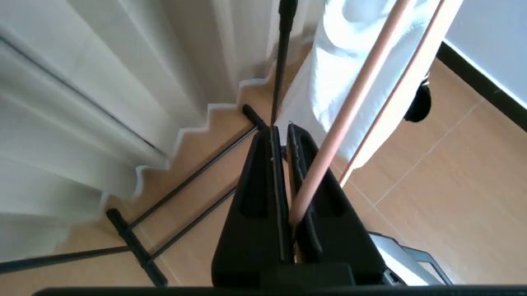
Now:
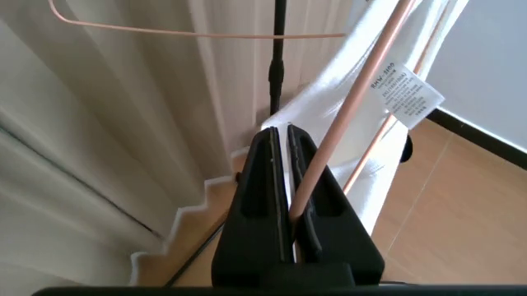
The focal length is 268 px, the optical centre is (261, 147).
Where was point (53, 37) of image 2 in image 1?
out of view
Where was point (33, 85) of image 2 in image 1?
out of view
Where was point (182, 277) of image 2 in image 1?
[181, 193]
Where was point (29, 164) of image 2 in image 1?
[26, 70]
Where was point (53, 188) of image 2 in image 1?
[53, 97]
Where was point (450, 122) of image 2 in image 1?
[483, 86]
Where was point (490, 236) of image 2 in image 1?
[481, 207]
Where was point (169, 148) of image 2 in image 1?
[174, 70]
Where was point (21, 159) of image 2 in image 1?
[17, 64]
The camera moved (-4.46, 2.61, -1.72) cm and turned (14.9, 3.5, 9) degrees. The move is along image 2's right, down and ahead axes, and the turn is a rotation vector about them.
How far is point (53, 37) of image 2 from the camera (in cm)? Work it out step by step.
Match in image 1: out of view, so can't triangulate
Estimated depth ≈ 46.4 cm
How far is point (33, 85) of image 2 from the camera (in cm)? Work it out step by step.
Match in image 1: out of view, so can't triangulate
Estimated depth ≈ 47.3 cm
